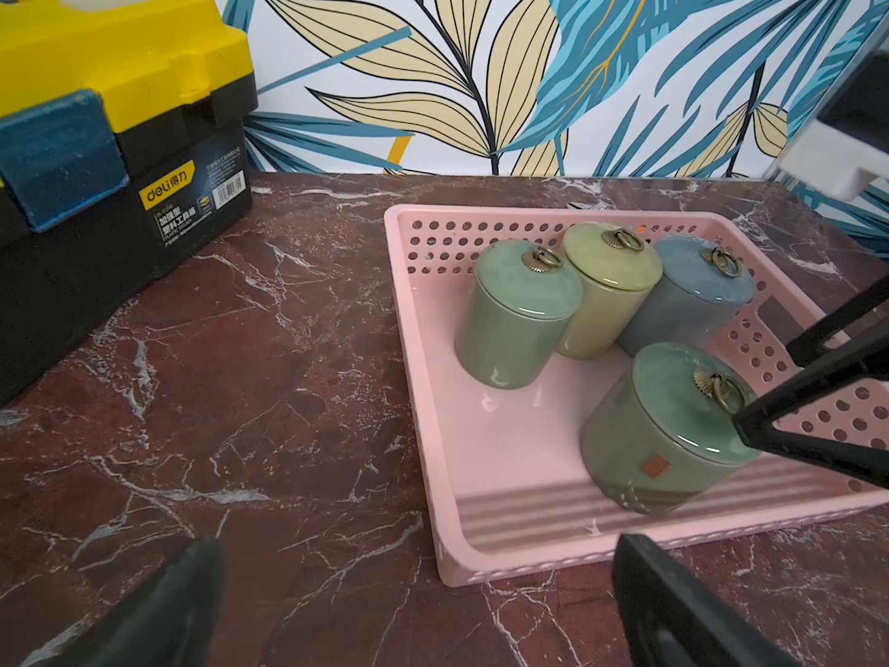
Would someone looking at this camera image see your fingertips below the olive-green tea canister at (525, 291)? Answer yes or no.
Yes

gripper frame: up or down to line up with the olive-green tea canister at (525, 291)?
Down

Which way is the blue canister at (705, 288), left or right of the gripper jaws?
Right

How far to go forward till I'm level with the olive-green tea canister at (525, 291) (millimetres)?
198 millimetres

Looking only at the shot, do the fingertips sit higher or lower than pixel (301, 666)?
Higher

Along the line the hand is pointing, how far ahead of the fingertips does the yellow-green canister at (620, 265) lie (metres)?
0.235 metres

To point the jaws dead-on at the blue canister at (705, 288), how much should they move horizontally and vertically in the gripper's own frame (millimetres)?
224 millimetres right and 36 millimetres down

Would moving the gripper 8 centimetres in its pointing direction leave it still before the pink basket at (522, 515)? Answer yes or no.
Yes

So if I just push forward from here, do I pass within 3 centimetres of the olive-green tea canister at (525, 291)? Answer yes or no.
No

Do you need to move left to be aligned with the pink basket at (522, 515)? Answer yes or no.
No

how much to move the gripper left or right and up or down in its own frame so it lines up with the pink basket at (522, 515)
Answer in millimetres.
70 millimetres right and 146 millimetres down

